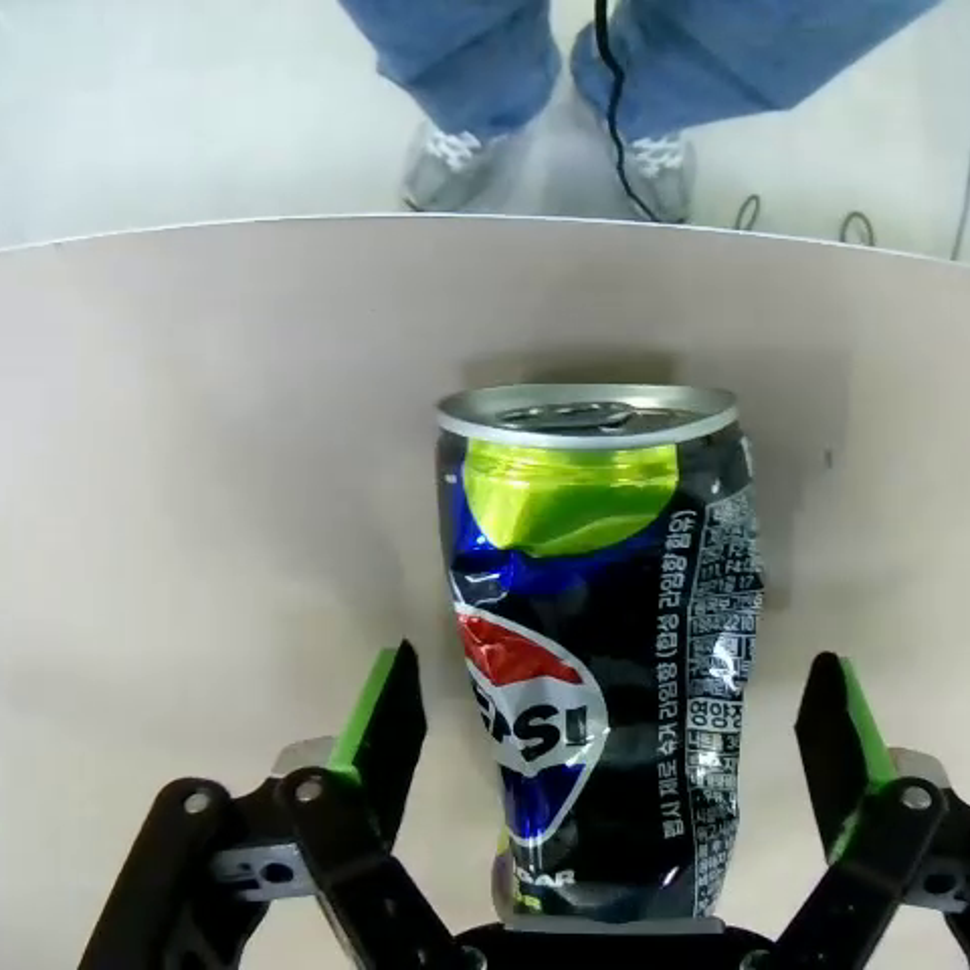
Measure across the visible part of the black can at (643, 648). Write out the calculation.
Physical size ~ 4.7 cm
Opposite edges: (465, 661), (755, 641)
Apparent size = sqrt((755 - 465)**2 + (661 - 641)**2) = 291 px
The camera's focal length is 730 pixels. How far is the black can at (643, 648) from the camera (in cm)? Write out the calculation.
Distance from the camera = focal length * physical size / apparent size = 730 * 4.7 / 291 = 11.8 cm
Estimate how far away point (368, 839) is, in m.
0.086
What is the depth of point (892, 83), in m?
0.910
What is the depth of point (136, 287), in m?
0.129
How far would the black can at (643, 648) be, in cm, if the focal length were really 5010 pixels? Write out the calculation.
Distance from the camera = focal length * physical size / apparent size = 5010 * 4.7 / 291 = 80.9 cm
